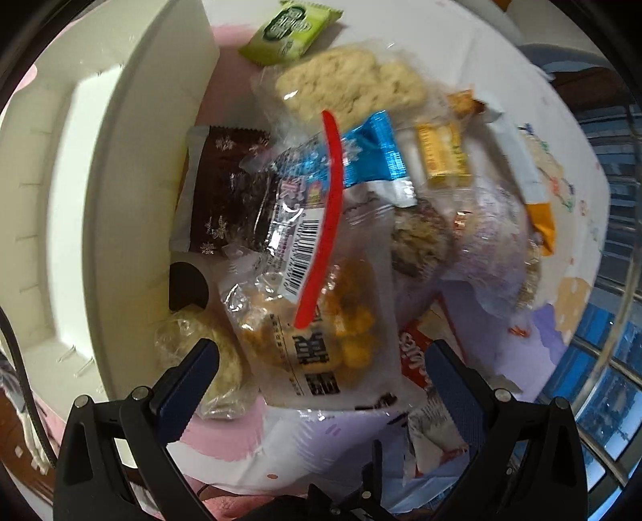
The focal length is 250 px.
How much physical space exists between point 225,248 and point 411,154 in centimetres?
11.9

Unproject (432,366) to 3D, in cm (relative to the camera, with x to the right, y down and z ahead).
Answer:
(5.2, 4.4, 10.0)

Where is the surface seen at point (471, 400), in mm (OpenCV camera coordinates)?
(51, 43, 63)

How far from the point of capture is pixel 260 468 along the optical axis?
18.7cm

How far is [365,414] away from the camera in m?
0.174

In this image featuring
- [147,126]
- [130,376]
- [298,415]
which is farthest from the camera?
[298,415]

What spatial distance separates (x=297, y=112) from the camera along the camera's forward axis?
10.6cm

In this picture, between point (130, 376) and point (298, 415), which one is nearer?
point (130, 376)

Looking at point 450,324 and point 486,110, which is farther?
point 450,324

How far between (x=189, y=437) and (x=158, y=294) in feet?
0.478

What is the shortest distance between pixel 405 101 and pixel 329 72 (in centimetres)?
4.5

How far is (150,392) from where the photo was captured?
65mm

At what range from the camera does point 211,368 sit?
100mm

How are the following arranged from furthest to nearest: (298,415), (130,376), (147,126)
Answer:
(298,415) → (130,376) → (147,126)

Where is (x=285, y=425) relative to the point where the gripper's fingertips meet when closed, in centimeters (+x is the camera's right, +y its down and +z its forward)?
(-2.8, 9.0, 4.2)

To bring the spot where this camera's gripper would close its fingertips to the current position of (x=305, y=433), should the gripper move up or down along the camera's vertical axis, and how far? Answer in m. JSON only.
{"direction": "down", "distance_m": 0.102}

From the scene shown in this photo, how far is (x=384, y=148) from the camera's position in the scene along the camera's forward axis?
100mm

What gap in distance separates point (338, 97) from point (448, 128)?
0.067m

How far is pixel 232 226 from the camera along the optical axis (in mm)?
133

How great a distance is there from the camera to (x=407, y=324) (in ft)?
0.506

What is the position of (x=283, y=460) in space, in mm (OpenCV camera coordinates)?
(-34, 180, 184)

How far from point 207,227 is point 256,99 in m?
0.086

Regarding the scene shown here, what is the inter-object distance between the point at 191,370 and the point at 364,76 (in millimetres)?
161

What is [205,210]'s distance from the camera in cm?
12.9

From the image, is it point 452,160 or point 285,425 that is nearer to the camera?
point 452,160

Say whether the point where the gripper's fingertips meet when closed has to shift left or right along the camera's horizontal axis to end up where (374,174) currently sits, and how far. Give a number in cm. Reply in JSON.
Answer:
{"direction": "right", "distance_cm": 2.5}

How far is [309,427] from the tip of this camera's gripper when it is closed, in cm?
10.3
